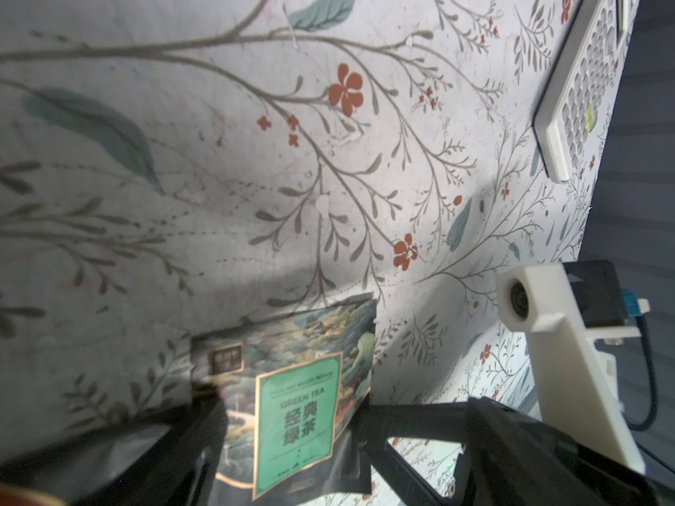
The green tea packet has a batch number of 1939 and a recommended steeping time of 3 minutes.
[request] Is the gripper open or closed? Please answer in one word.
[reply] Open
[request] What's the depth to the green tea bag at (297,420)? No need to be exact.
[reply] 12 cm.
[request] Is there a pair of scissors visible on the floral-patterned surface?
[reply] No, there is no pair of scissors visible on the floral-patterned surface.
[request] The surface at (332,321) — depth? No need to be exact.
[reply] 12 cm.
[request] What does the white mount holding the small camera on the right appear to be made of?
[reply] The white mount appears to be made of plastic.
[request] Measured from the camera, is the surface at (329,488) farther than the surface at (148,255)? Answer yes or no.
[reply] Yes.
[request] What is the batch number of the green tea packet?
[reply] Batch number 1939
